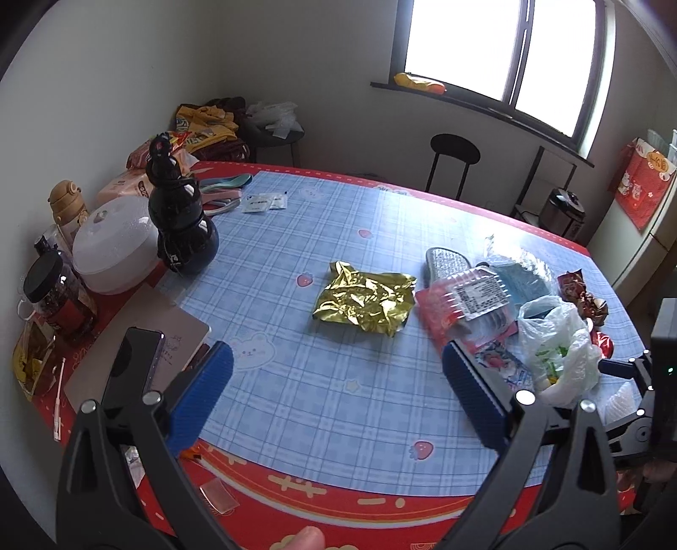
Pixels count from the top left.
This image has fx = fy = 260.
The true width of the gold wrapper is 12.7 cm.
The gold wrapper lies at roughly 36.1 cm from the camera.
